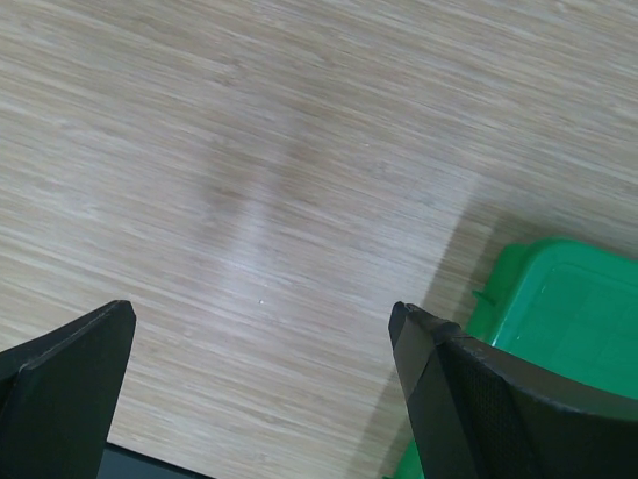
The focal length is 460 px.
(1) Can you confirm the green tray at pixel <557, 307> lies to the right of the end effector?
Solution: yep
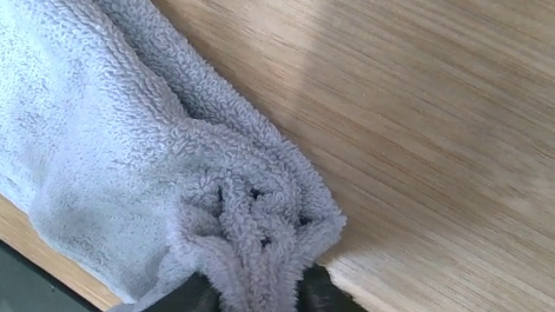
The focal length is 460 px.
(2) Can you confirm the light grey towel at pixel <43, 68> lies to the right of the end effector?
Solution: nope
